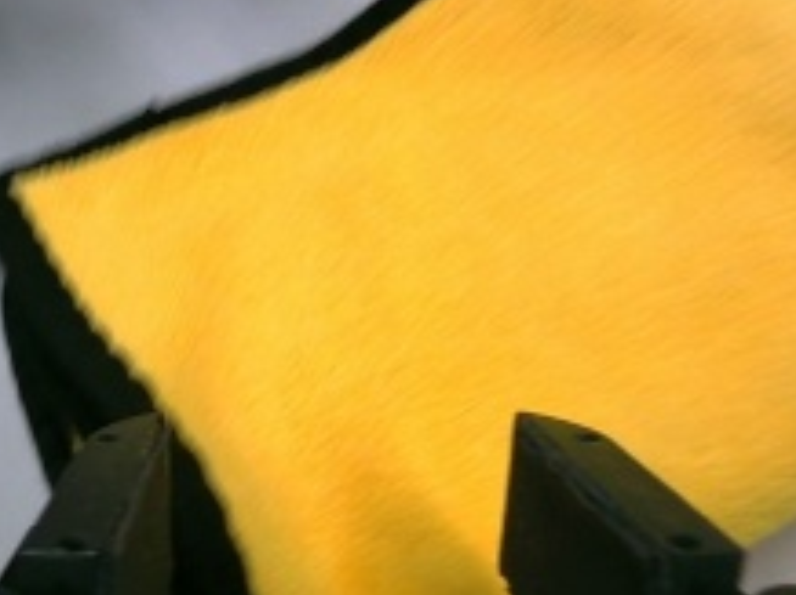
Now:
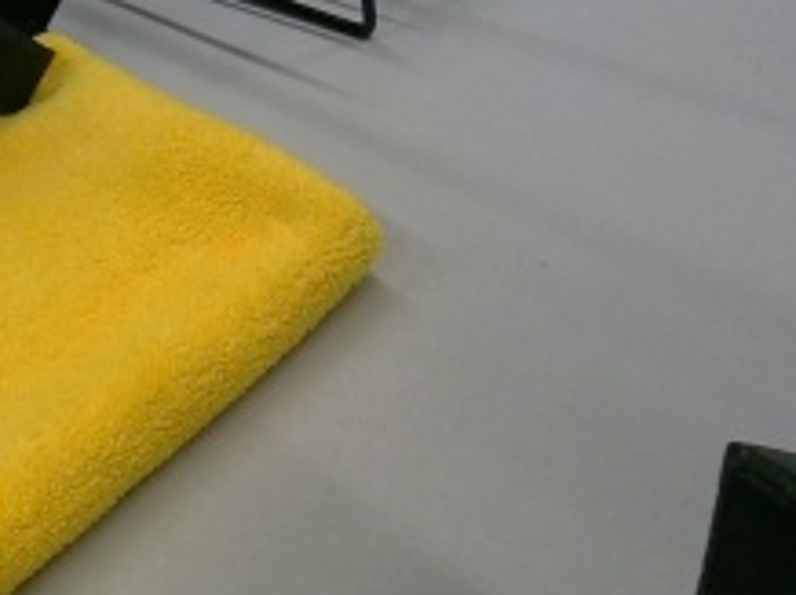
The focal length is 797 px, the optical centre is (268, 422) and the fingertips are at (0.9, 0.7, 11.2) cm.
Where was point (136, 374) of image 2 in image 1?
out of view
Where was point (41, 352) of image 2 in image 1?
[677, 335]
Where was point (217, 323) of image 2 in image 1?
out of view
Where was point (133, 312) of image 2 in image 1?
out of view
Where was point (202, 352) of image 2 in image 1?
out of view
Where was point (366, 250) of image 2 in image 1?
out of view
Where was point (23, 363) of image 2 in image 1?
[653, 343]
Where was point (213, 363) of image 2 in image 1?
out of view
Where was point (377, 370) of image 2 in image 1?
out of view
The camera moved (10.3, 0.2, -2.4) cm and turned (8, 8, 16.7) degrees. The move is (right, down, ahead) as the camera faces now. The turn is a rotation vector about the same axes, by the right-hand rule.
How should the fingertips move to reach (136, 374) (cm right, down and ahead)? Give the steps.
In image 1: out of view, so can't triangulate
Depth by eye ≈ 17.0 cm
Right of the camera = (x - centre x) · depth / focal length = (136 - 268) · 17.0 / 797 = -2.8 cm
Down from the camera = (y - centre y) · depth / focal length = (374 - 422) · 17.0 / 797 = -1.0 cm
Offset = (right, down, depth) - fingertips = (-2.8, -1.0, 17.0) - (0.9, 0.7, 11.2) = (-3.7, -1.7, 5.8) cm
Between the fingers? no
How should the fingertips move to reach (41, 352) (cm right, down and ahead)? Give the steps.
In image 1: (677, 335)
Lens distortion: small
Without the rotation = (677, 335) rotated by (-8, -8, -16.7) degrees = (519, 357)
Parallax in x = 519 - 41 = 478 px
Pixels from centre = 519 - 268 = 251 px
Depth = (focal length · move right - pixels from centre · move ahead) / parallax = (797 · 10.3 - 251 · (-2.4)) / 478 = (8209.1 - (-602.4)) / 478 = 8811.5 / 478 = 18.4 cm
Right of the camera = (x - centre x) · depth / focal length = (41 - 268) · 18.4 / 797 = -5.2 cm
Down from the camera = (y - centre y) · depth / focal length = (352 - 422) · 18.4 / 797 = -1.6 cm
Offset = (right, down, depth) - fingertips = (-5.2, -1.6, 18.4) - (0.9, 0.7, 11.2) = (-6.1, -2.3, 7.2) cm
Between the fingers? no
